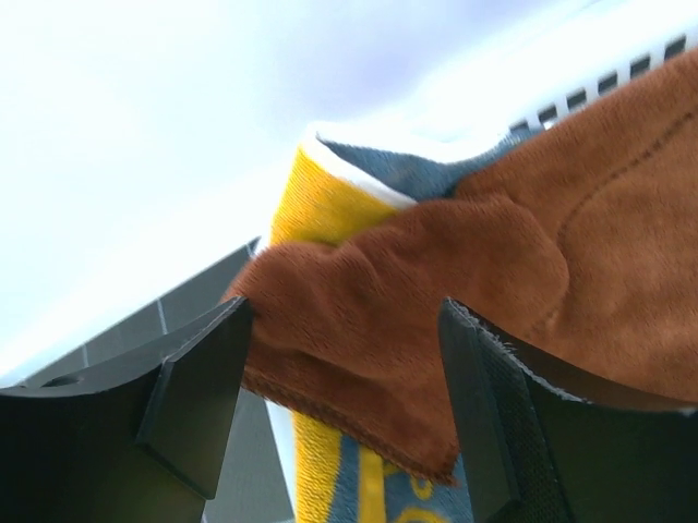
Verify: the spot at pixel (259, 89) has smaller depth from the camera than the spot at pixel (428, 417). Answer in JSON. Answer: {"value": false}
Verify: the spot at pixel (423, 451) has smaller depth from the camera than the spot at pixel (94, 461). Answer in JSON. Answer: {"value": false}
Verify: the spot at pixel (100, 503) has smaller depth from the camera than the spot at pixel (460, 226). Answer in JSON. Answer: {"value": true}
